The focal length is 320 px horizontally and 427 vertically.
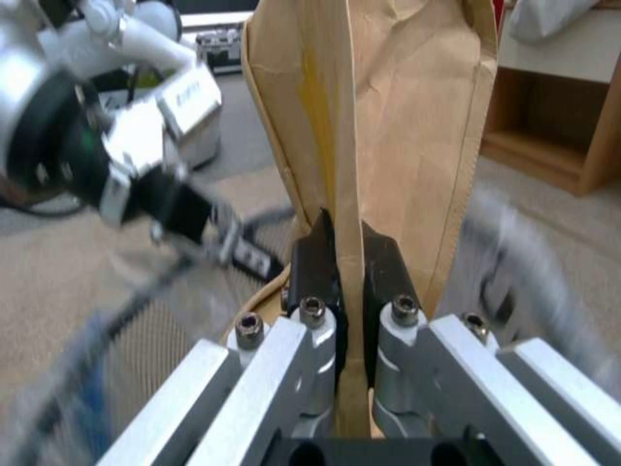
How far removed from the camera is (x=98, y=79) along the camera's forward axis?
1192mm

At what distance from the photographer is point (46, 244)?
90.9cm

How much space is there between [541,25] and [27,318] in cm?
154.6

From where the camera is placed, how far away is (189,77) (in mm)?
233

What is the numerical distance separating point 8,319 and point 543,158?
1601mm

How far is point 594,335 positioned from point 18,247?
4.718ft

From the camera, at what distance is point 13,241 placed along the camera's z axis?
92.1 centimetres

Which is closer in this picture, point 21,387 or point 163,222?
point 163,222

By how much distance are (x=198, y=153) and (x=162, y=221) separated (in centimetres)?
112.4

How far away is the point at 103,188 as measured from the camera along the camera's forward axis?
0.653 feet

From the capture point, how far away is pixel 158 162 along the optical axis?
0.205 metres

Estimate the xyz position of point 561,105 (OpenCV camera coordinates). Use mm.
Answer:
(1002, -380, 1254)

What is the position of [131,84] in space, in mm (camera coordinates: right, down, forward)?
(-716, -443, 1250)

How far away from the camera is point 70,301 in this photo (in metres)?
0.737

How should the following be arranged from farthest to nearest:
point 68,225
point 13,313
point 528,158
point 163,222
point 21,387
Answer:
point 528,158
point 68,225
point 13,313
point 21,387
point 163,222

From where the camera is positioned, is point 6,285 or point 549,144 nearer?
point 6,285

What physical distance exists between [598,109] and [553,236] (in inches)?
22.81

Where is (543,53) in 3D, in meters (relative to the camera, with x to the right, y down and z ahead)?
(0.780, -0.452, 1.055)

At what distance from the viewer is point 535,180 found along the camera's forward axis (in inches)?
44.55

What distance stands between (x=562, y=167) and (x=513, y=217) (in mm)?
303

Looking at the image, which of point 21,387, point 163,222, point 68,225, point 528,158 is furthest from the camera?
point 528,158

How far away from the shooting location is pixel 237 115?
6.092ft

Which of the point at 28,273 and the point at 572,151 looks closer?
the point at 28,273
